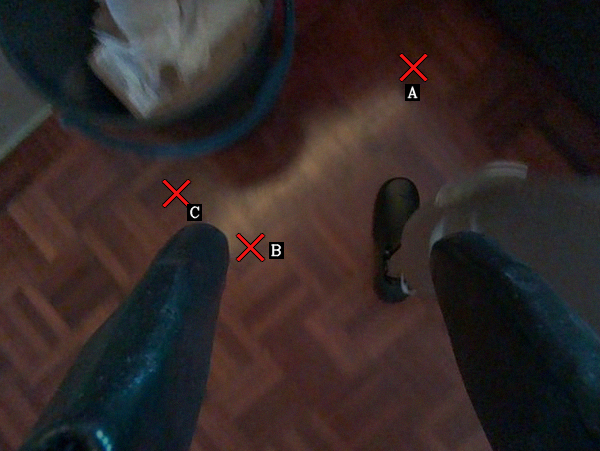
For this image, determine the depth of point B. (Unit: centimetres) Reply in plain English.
Somewhere near 64.1 cm.
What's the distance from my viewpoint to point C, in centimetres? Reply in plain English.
I'd say 65.2 cm.
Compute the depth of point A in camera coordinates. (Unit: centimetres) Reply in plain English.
Approximately 62.3 cm.
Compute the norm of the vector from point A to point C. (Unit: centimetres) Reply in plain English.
I'd say 44.1 cm.
